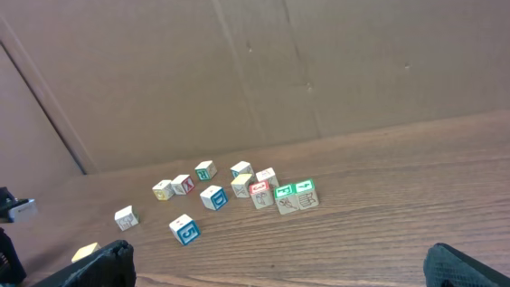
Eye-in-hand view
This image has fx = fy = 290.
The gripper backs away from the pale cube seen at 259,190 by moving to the right.
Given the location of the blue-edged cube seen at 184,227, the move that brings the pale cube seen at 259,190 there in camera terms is 11 centimetres to the left, 5 centimetres down and 3 centimetres back.
